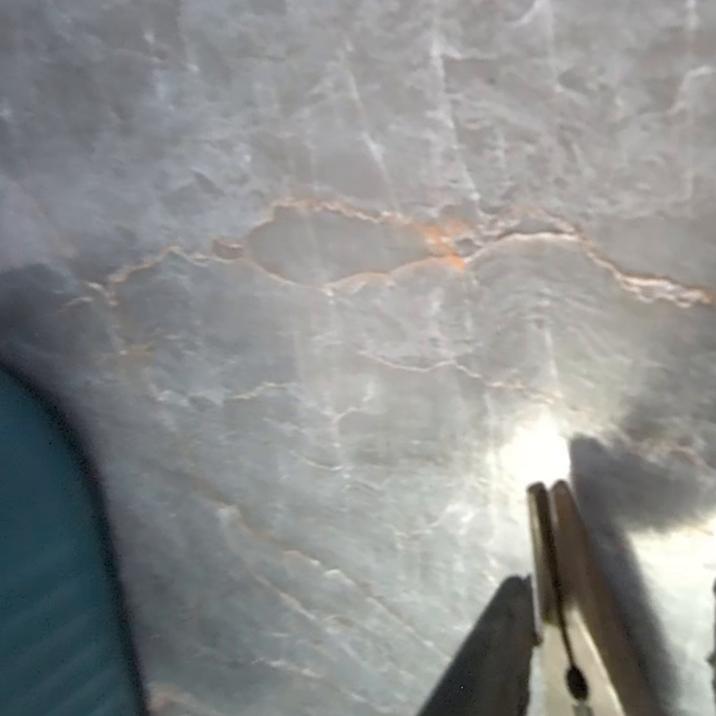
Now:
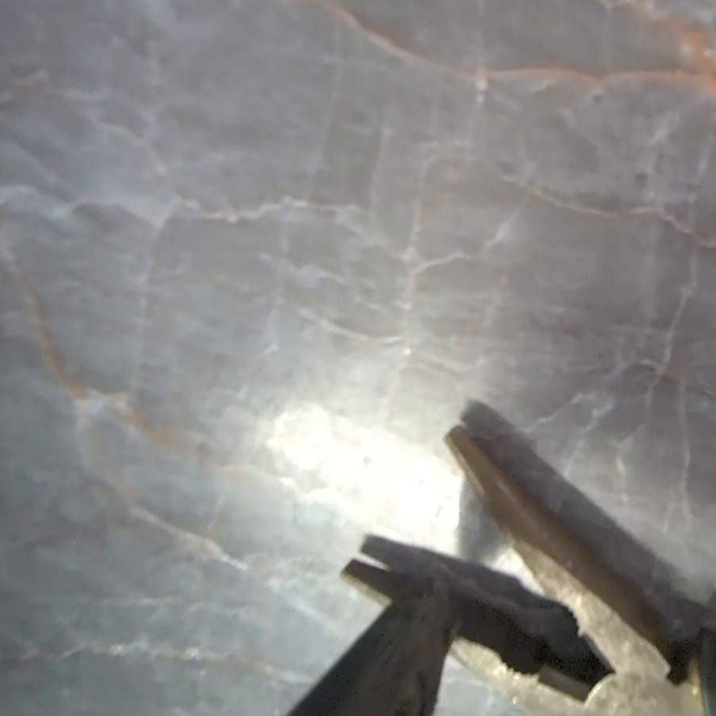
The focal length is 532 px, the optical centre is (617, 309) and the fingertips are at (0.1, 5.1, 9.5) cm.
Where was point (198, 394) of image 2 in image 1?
[263, 506]
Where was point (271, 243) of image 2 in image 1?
[265, 410]
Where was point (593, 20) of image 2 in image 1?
[372, 234]
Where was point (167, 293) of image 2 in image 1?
[234, 444]
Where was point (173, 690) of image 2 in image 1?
[304, 694]
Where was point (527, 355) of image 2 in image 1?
[410, 476]
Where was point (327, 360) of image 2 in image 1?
[310, 483]
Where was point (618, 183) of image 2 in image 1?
[422, 346]
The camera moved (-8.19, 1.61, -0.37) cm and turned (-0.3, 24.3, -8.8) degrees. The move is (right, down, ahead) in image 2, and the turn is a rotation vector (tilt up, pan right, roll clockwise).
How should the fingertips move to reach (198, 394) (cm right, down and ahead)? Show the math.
Match in image 1: (263, 506)
Lens distortion: small
Corrected for the turn = (263, 506) rotated by (0.3, -24.3, 8.8) degrees = (-283, 504)
Disparity in x = -283 − 198 = -481 px
Pixels from centre = -283 − 617 = -900 px
Depth = (focal length × move right − pixels from centre × move ahead) / disparity = (532 × (-8.19) − (-900) × (-0.37)) / (-481) = (-4357.08 − 333) / (-481) = -4690.08 / (-481) = 9.8 cm
Right of the camera = (x − centre x) × depth / focal length = (198 − 617) × 9.8 / 532 = -7.7 cm
Down from the camera = (y − centre y) × depth / focal length = (394 − 309) × 9.8 / 532 = 1.6 cm
From the fingertips = (right, down, depth) − fingertips = (-7.7, 1.6, 9.8) − (0.1, 5.1, 9.5) = (-7.8, -3.5, 0.3) cm
If I closed now, would that point be between the fingertips? no
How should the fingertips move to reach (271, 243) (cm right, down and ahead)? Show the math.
Match in image 1: (265, 410)
Lens distortion: small
Corrected for the turn = (265, 410) rotated by (0.3, -24.3, 8.8) degrees = (-249, 353)
Disparity in x = -249 − 271 = -520 px
Pixels from centre = -249 − 617 = -866 px
Depth = (focal length × move right − pixels from centre × move ahead) / disparity = (532 × (-8.19) − (-866) × (-0.37)) / (-520) = (-4357.08 − 320.42) / (-520) = -4677.5 / (-520) = 9.0 cm
Right of the camera = (x − centre x) × depth / focal length = (271 − 617) × 9.0 / 532 = -5.9 cm
Down from the camera = (y − centre y) × depth / focal length = (243 − 309) × 9.0 / 532 = -1.1 cm
From the fingertips = (right, down, depth) − fingertips = (-5.9, -1.1, 9.0) − (0.1, 5.1, 9.5) = (-6.0, -6.2, -0.5) cm
If I closed now, would that point be between the fingertips? no
